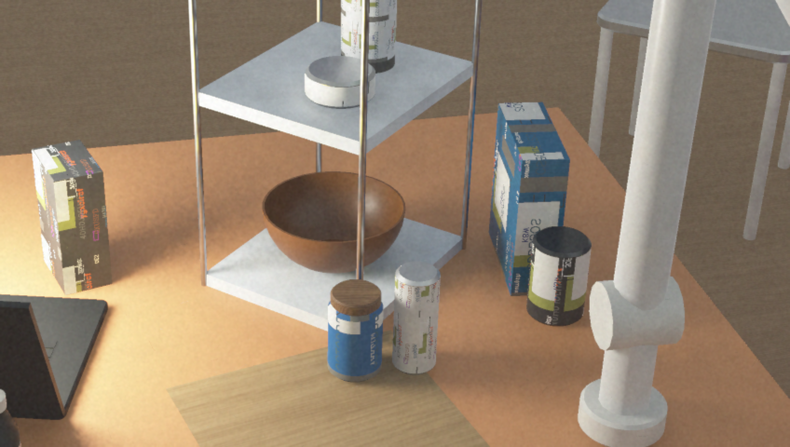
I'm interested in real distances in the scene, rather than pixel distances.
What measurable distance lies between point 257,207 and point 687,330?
0.638 metres

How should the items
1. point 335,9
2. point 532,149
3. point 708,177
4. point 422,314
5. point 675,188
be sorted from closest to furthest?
point 675,188, point 422,314, point 532,149, point 708,177, point 335,9

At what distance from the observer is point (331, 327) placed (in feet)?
5.592

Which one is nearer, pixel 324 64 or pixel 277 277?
pixel 324 64

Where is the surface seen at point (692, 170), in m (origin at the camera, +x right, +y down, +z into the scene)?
(0.725, -0.128, 3.531)

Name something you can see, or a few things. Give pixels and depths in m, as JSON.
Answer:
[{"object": "can", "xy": [558, 276], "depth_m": 1.805}]

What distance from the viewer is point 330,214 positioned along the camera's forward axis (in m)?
1.991

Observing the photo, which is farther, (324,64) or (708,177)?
(708,177)

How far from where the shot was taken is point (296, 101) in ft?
5.742

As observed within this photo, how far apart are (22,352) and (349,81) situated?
492 mm

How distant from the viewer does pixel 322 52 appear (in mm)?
1876

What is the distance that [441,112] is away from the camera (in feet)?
12.361

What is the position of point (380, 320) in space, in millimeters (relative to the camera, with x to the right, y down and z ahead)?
(-17, 114, 1703)

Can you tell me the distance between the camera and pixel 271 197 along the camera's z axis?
193.4 cm

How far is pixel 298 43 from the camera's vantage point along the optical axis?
189.9 cm

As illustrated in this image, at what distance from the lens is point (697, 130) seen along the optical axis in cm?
372.0

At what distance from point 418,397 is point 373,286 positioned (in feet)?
0.465

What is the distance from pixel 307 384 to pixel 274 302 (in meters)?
0.162
